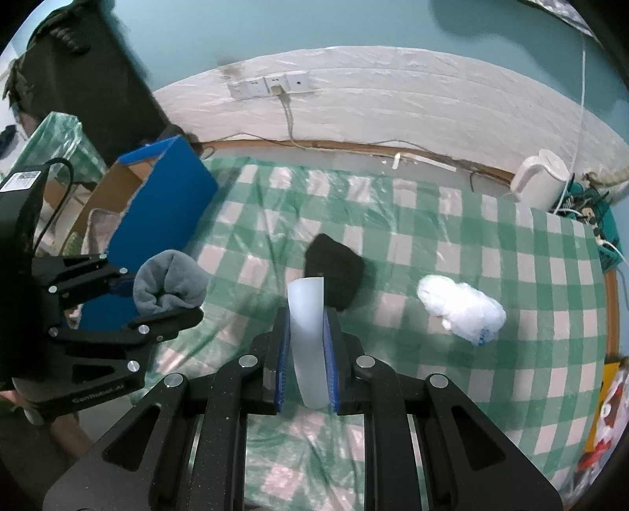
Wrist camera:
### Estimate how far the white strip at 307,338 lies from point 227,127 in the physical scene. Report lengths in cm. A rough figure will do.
roughly 112 centimetres

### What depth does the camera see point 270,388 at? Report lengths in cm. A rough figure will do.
roughly 7 centimetres

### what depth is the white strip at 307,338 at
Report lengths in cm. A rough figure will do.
roughly 11 centimetres

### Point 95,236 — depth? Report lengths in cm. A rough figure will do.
roughly 28 centimetres

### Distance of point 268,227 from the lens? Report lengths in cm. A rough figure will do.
roughly 30 centimetres

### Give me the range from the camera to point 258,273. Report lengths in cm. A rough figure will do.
roughly 27 centimetres

